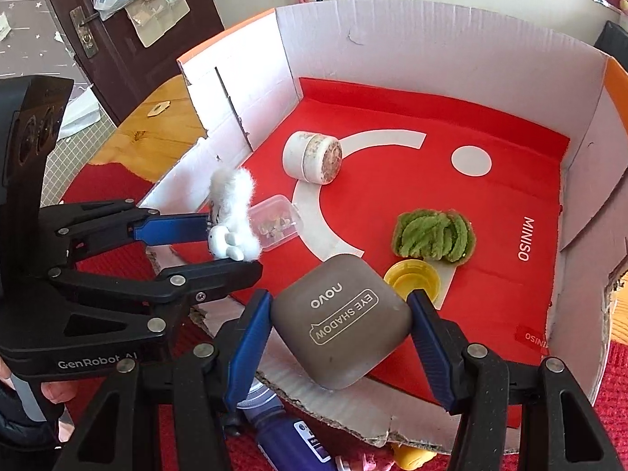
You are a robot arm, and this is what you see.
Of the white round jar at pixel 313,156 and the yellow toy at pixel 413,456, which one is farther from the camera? The white round jar.
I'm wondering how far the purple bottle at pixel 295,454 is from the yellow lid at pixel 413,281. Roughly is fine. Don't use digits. One hundred nine millimetres.
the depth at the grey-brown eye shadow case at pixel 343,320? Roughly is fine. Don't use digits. One hundred four millimetres.
